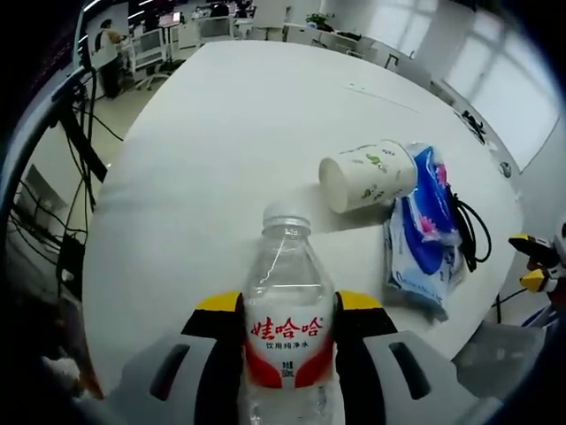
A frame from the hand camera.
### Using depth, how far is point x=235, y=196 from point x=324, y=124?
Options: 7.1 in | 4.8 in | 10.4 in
7.1 in

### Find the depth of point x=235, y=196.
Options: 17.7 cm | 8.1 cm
17.7 cm

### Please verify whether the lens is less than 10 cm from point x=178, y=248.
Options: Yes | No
No

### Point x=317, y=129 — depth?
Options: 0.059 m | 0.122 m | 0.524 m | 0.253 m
0.253 m

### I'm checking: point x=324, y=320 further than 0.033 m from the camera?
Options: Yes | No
Yes

